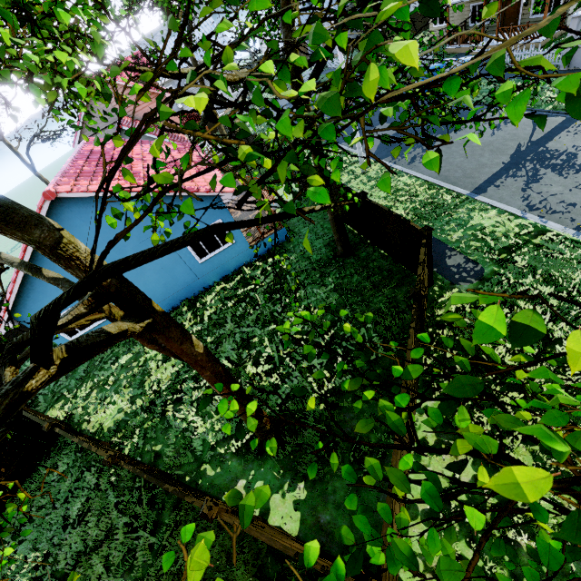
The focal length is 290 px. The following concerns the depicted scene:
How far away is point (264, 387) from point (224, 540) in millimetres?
4135

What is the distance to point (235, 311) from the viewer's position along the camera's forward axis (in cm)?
1342

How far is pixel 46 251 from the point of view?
3346mm

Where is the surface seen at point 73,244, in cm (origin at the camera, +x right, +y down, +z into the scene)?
(-259, -55, 348)

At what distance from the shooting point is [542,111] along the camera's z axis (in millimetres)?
14930

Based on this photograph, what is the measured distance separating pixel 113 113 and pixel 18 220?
27156 millimetres

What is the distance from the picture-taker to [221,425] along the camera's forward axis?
9.57m

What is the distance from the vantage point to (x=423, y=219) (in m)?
12.8

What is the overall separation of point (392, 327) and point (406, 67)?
8.63 meters

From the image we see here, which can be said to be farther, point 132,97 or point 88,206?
point 132,97

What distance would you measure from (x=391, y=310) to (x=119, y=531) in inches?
424

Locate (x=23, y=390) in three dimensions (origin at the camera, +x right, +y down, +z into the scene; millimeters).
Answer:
(-2013, 755, 2188)

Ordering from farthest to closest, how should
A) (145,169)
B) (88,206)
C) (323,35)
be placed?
(145,169) > (88,206) > (323,35)

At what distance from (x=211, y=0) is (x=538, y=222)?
12.9 metres

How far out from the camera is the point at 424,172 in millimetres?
15172

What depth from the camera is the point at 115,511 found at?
8883 millimetres

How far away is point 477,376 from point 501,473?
867 cm

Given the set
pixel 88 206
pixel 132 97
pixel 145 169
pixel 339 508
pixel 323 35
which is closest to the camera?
pixel 323 35

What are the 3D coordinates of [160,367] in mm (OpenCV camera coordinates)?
(-5655, 3330, 12609)

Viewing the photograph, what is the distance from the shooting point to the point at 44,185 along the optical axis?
61.8 meters

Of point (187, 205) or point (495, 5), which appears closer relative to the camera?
point (187, 205)

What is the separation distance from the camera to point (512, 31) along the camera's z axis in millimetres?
20047
